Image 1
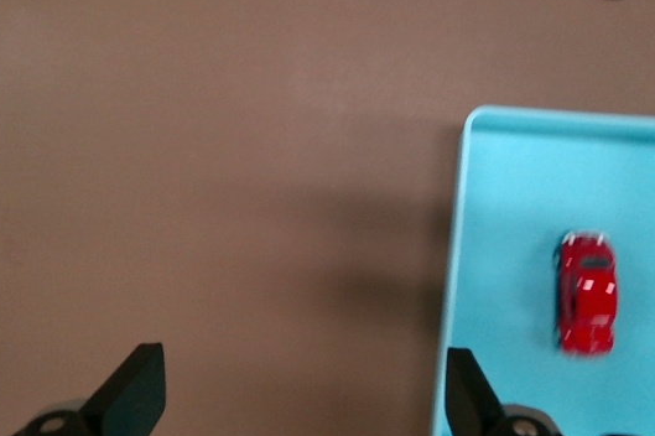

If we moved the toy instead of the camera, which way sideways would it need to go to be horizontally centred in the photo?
Left.
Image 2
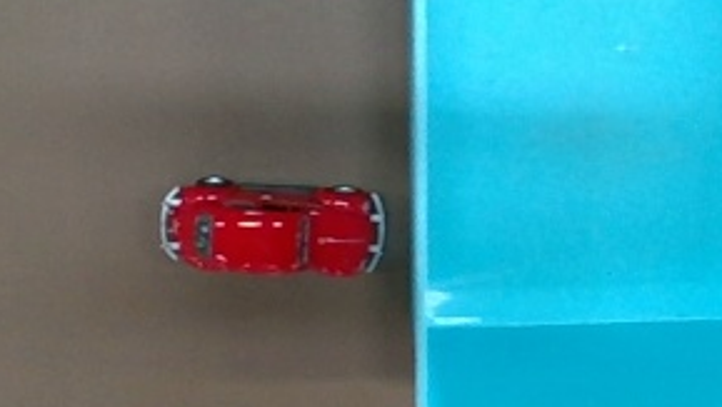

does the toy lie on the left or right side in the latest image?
Left.
